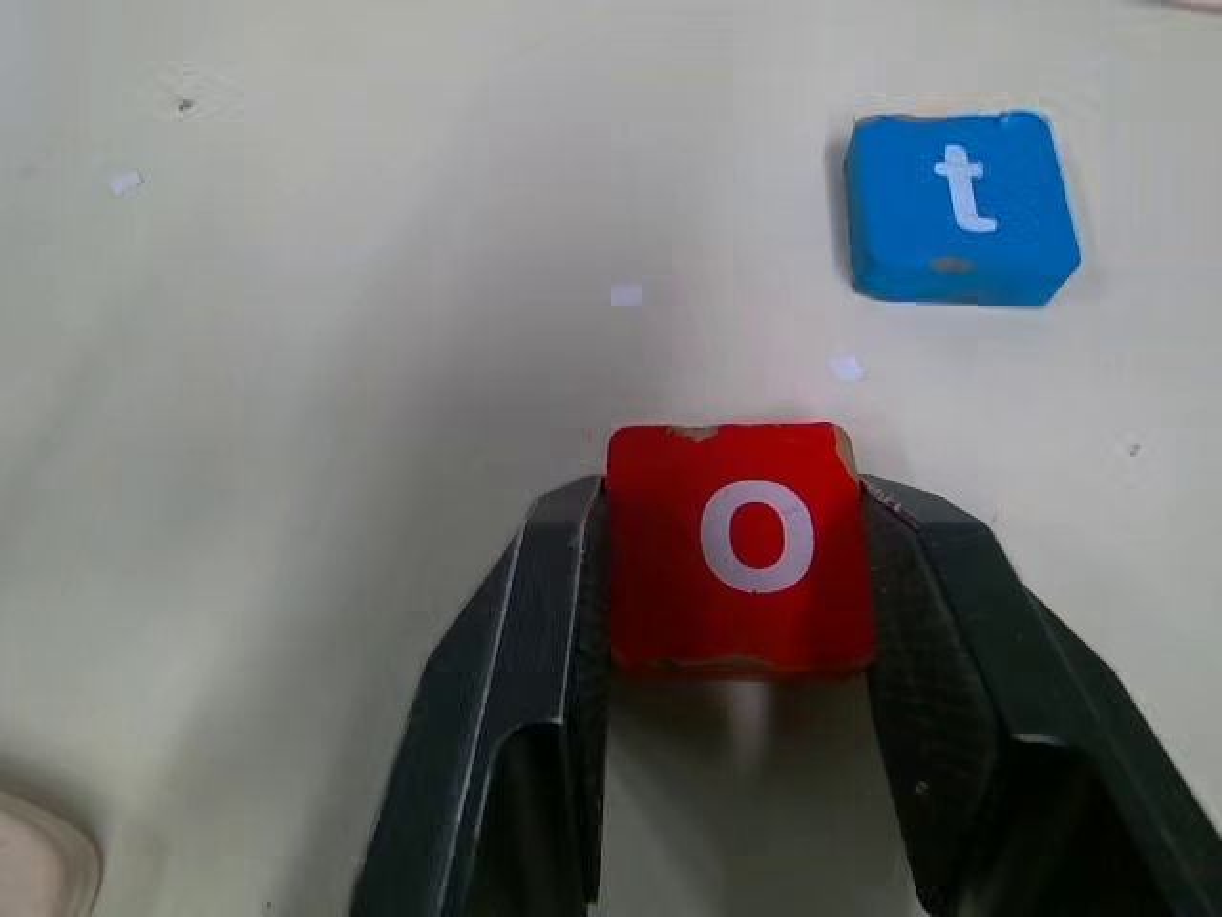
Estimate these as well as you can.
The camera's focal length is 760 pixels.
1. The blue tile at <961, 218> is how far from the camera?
11.7cm.
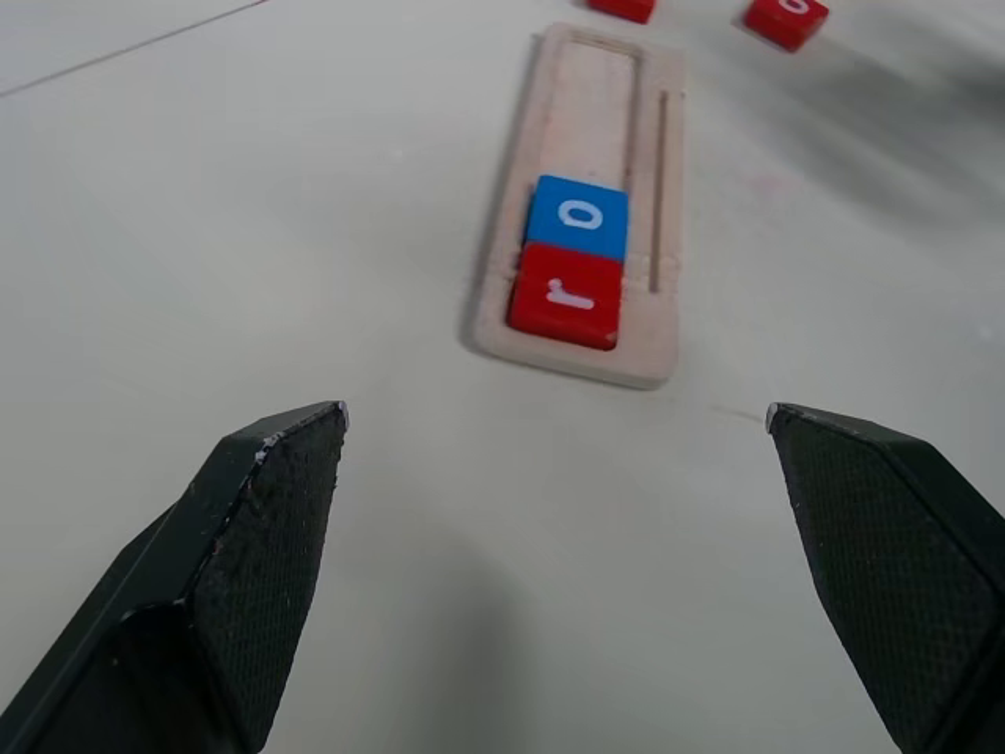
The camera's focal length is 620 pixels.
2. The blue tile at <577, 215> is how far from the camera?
19.3cm.
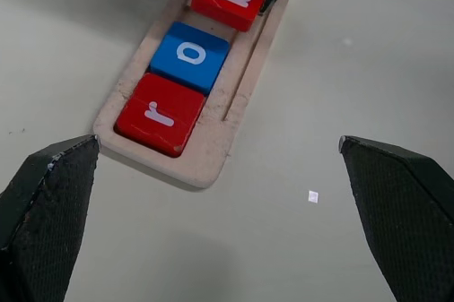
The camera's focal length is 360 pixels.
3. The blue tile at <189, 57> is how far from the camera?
16.9cm.
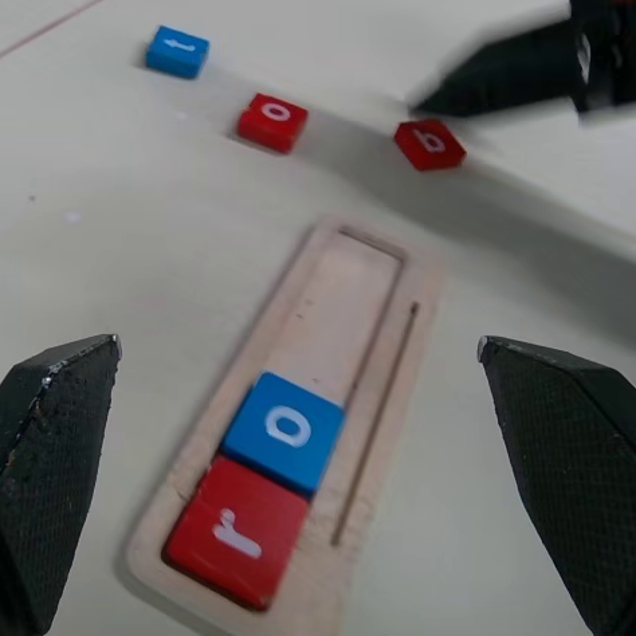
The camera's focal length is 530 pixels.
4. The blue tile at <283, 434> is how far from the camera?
16.2cm.
